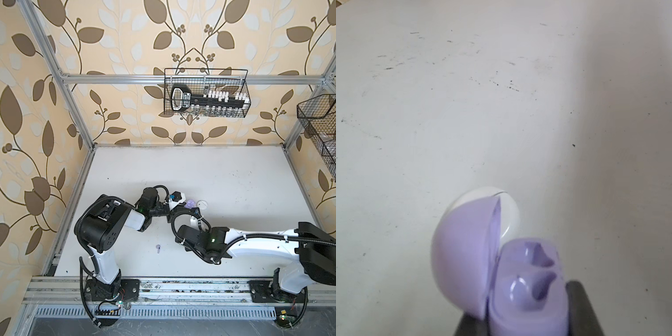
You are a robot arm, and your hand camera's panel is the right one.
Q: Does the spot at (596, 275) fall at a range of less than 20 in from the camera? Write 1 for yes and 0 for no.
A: 1
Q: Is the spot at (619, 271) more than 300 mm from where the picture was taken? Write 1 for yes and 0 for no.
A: 0
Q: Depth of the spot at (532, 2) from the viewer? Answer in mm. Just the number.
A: 489
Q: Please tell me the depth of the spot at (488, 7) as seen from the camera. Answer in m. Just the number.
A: 0.487
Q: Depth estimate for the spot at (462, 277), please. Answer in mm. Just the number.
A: 81
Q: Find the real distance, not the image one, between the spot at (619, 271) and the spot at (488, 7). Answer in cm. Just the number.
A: 44.9
